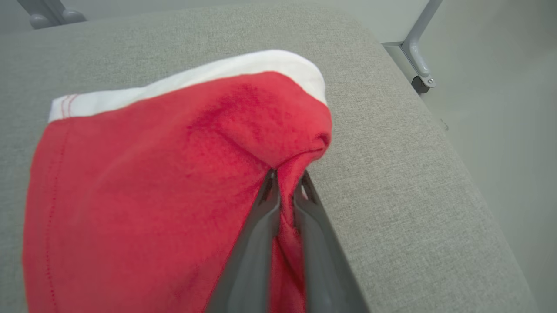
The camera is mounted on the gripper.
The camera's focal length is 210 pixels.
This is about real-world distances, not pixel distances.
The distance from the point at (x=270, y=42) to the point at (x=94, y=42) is 0.176 m.
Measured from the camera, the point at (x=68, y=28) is 0.210 m away.
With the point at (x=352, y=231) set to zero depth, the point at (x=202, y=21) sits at 0.083 m.
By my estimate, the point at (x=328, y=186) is 0.165 m from the camera.
